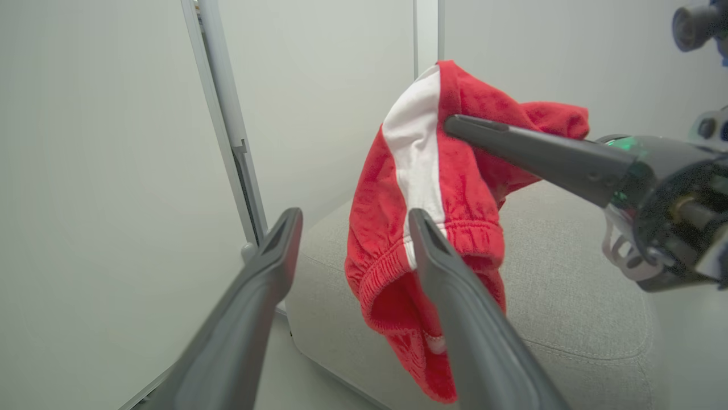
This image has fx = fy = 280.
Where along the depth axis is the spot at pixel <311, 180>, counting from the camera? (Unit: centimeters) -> Around 91.9 cm.
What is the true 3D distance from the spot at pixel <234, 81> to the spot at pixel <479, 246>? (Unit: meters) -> The distance is about 0.692 m.
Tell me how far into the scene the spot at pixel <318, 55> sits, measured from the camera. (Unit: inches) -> Around 33.5 in.
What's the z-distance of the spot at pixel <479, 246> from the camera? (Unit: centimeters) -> Roughly 11.8 cm.
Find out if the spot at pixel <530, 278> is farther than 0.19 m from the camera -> Yes
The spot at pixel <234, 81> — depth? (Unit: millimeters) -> The spot at pixel <234, 81> sits about 640 mm away.
